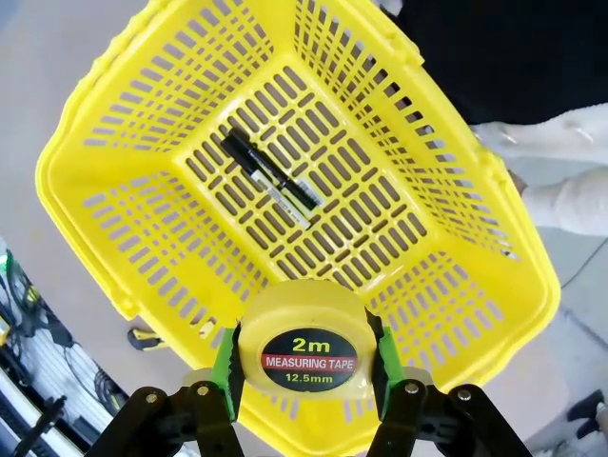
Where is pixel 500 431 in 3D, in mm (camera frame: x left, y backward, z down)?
(-55, -74, 57)

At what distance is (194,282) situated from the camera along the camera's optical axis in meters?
0.291

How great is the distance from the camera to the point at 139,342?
442 mm

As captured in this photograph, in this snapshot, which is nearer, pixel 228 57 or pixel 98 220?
pixel 98 220

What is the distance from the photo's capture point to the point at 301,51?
1.050 feet

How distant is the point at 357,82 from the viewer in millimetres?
260

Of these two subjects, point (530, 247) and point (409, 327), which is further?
point (409, 327)

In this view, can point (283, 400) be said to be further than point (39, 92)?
No

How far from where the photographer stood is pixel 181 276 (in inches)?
11.07

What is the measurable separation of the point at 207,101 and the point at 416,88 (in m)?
0.220

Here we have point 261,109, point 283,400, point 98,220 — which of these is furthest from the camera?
point 261,109

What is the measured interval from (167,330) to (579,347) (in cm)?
202.2

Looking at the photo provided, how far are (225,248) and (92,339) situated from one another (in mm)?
314

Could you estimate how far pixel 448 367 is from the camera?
242 millimetres

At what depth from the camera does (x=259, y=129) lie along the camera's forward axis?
37.4 cm

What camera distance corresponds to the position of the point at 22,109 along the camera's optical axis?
38.2 cm

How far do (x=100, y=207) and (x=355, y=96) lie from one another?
23.8cm

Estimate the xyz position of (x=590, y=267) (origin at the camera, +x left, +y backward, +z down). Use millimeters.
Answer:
(-1389, -1259, 178)

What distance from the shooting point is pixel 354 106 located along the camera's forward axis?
317 mm

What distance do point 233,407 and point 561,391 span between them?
63.5 centimetres

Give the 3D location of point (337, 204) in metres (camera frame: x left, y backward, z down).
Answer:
(-0.037, -0.385, -0.027)

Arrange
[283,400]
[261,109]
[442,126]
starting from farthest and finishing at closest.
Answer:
[261,109] → [283,400] → [442,126]
